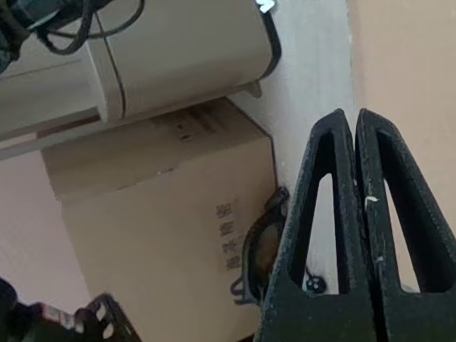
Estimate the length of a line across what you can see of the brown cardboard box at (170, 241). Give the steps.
Physical size ≈ 36.2 cm
Edge pixels: (80, 267), (255, 218)
Apparent size = √((255 - 80)² + (267 - 218)²) = 182 px
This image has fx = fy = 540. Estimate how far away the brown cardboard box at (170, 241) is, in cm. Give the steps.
Distance = focal length · physical size / apparent size = 540 · 36.2 / 182 = 107.4 cm
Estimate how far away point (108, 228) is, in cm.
104.1
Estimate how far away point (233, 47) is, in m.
0.925
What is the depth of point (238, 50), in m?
0.929
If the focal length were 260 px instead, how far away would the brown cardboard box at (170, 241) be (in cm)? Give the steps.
Distance = focal length · physical size / apparent size = 260 · 36.2 / 182 = 51.7 cm
